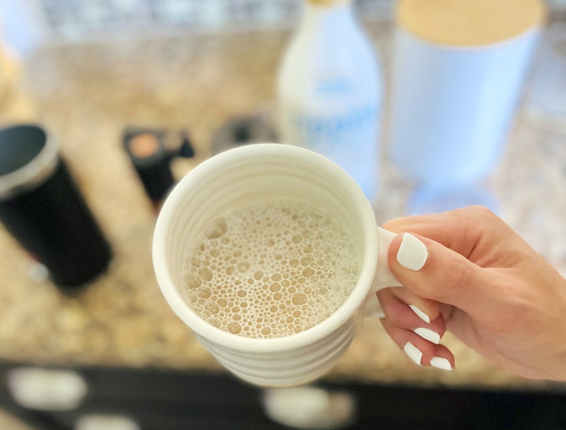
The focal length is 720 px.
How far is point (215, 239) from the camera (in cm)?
37.3
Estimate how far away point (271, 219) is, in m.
0.379
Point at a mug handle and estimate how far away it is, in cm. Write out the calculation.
Position in the image: (381, 274)
Endpoints: (375, 316), (387, 230)
Apparent size = sqrt((387 - 375)**2 + (316 - 230)**2) = 87 px
True size ~ 4.0 cm
Depth = focal length * true size / apparent size = 720 * 4.0 / 87 = 33.1 cm
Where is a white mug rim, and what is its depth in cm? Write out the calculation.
Position in the image: (274, 341)
Endpoints: (152, 250), (376, 260)
Apparent size = sqrt((376 - 152)**2 + (260 - 250)**2) = 224 px
True size ~ 9.7 cm
Depth = focal length * true size / apparent size = 720 * 9.7 / 224 = 31.2 cm
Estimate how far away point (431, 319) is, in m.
0.350
